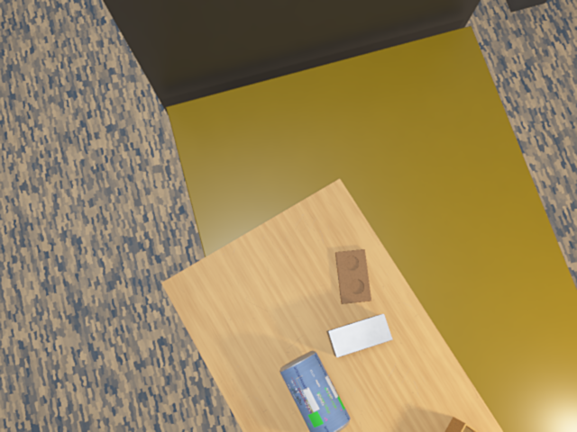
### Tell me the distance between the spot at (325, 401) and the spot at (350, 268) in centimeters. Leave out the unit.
22.3

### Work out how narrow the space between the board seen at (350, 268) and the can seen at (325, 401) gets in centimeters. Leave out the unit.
9.1

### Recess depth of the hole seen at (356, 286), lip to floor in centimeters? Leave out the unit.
0.5

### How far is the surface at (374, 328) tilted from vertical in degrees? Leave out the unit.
90

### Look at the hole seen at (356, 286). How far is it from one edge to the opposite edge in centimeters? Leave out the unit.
2.5

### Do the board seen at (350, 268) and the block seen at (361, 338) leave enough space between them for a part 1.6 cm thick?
yes

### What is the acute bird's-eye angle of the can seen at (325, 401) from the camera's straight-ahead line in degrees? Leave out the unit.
27

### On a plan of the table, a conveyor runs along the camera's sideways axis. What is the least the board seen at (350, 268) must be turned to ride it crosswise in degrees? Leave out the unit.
5

